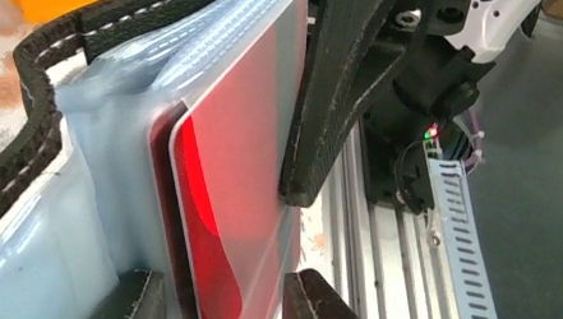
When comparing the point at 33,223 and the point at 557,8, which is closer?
the point at 33,223

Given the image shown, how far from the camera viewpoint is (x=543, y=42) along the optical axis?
0.833 metres

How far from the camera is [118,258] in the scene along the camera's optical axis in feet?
0.277

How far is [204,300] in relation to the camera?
0.321 feet

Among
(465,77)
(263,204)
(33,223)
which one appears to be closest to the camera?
(33,223)

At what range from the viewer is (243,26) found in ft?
0.300

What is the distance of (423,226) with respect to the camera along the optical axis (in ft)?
1.869

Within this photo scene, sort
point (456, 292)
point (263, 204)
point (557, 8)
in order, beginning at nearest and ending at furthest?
point (263, 204) < point (456, 292) < point (557, 8)

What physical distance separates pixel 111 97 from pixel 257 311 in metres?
0.071

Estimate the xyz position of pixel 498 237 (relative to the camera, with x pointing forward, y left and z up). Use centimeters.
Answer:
(59.5, -21.5, -7.7)

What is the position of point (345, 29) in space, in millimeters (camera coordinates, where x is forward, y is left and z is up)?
(126, -14, 29)

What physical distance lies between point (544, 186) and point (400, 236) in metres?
0.213

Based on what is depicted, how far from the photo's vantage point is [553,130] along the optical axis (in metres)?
0.724

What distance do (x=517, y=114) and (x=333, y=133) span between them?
2.128ft

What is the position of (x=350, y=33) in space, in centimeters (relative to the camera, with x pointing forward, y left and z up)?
(12.6, -1.5, 2.9)

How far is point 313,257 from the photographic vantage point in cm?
51.0

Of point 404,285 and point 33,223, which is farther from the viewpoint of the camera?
point 404,285

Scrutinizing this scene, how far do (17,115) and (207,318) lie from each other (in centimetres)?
44.6

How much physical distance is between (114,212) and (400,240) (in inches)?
19.51

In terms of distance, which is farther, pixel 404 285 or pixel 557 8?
pixel 557 8

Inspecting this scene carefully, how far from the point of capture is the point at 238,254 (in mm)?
107

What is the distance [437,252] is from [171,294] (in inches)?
19.70

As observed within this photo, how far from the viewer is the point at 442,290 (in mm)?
535
